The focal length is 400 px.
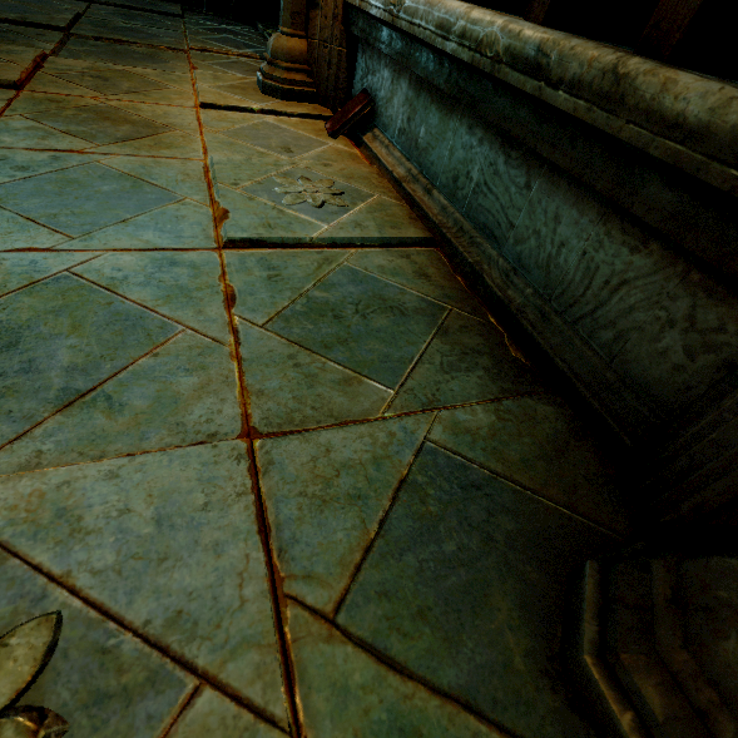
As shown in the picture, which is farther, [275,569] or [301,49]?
[301,49]

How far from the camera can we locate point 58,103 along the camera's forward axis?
2.30 meters

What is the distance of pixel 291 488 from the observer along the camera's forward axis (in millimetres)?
920

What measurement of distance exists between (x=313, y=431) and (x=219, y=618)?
1.48ft

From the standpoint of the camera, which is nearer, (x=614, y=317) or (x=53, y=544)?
(x=53, y=544)

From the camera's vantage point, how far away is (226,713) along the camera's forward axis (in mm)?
633

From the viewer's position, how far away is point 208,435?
3.29 feet

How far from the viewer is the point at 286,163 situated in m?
2.20

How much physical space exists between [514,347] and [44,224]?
1820 mm

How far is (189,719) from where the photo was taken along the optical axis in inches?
24.4

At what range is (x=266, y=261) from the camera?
5.18 ft

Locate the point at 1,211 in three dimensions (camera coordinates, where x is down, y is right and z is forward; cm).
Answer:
(-60, -140, 148)

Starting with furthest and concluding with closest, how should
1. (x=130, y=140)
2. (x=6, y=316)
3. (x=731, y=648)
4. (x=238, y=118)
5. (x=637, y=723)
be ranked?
(x=238, y=118) → (x=130, y=140) → (x=6, y=316) → (x=637, y=723) → (x=731, y=648)

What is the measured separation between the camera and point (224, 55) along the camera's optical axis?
3.91 metres

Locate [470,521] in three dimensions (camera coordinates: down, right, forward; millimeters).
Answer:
(357, 236, 951)

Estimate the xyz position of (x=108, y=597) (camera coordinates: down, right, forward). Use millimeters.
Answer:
(403, -461, 703)

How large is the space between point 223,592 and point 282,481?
0.81 feet

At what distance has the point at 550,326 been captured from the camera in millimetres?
1483

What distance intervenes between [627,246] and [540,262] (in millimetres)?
339

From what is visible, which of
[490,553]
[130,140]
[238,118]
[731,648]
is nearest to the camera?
[731,648]

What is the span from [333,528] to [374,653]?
24 centimetres

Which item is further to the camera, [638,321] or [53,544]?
[638,321]

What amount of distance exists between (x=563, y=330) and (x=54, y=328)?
5.35 ft
